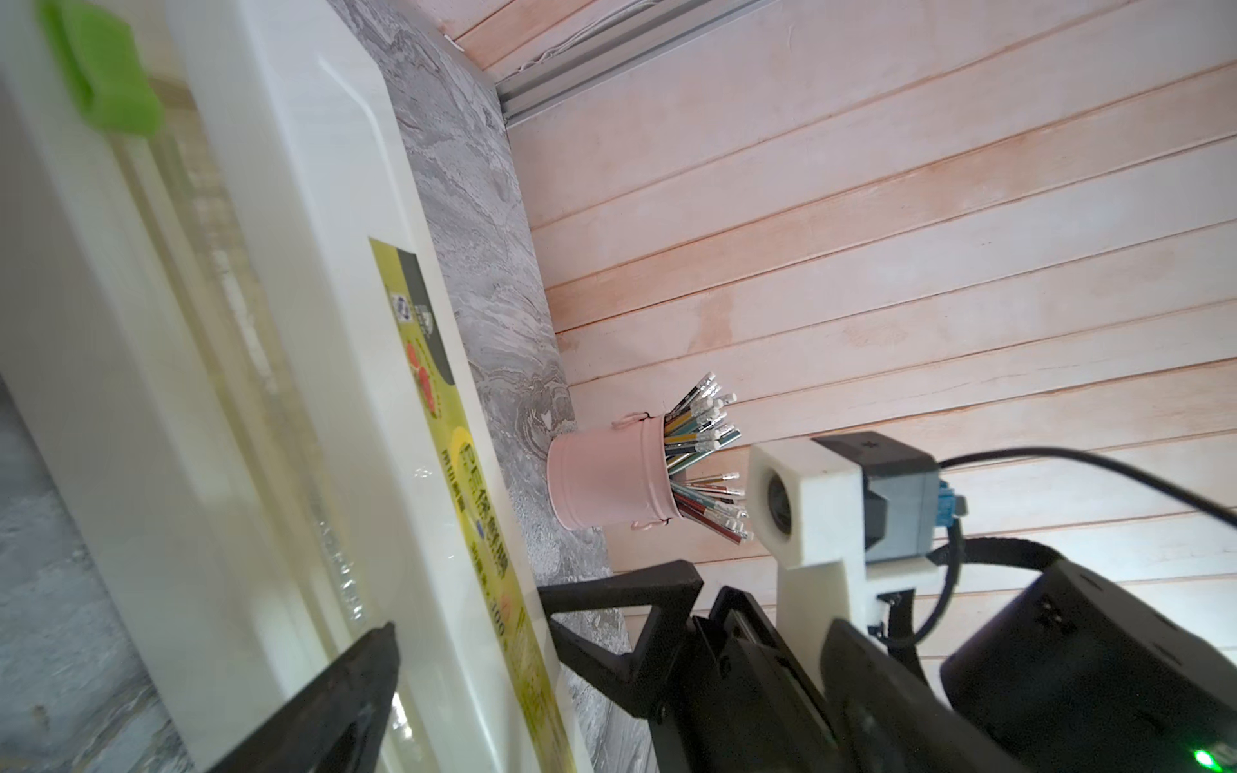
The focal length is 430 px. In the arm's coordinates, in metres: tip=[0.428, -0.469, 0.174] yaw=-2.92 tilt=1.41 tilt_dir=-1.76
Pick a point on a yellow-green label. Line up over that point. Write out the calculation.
Yellow-green label: pixel (397, 264)
Going straight down, the gripper lands at: (455, 655)
Error right in the picture ≈ -0.050 m
Error up in the picture ≈ 0.086 m
Picture right, in the arm's axes = (cos(yaw), sin(yaw)) = (cos(-2.92), sin(-2.92)) = (-0.976, -0.220)
Picture up, in the arm's axes = (-sin(yaw), cos(yaw)) = (0.220, -0.976)
Move = error right * picture right + error up * picture up = -0.050 * (-0.976, -0.220) + 0.086 * (0.220, -0.976) = (0.068, -0.073) m
Goal = tip + move = (0.428, -0.469) + (0.068, -0.073) = (0.496, -0.542) m
Distance to move = sqrt(0.068^2 + (-0.073)^2) = 0.100 m
Lined up before the move (within 0.02 m)? 0.100 >= 0.02, so no
